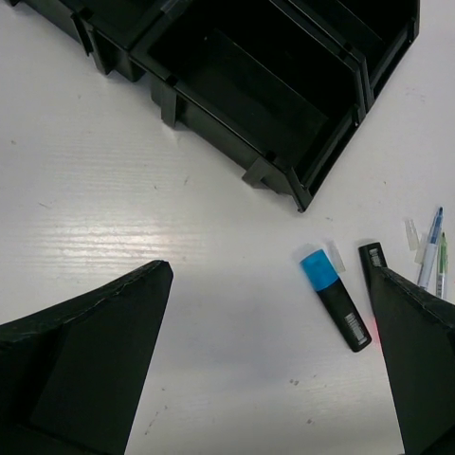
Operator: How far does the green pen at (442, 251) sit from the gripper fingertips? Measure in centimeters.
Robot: The gap from the gripper tips to the green pen at (442, 251) is around 31.8 cm.
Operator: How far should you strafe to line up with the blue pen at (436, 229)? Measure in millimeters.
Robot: The side-to-side move that centers the gripper on the blue pen at (436, 229) is 174 mm to the right.
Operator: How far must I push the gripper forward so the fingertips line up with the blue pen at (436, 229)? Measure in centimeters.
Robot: The forward distance from the fingertips along the gripper's axis to the blue pen at (436, 229) is 18.1 cm.
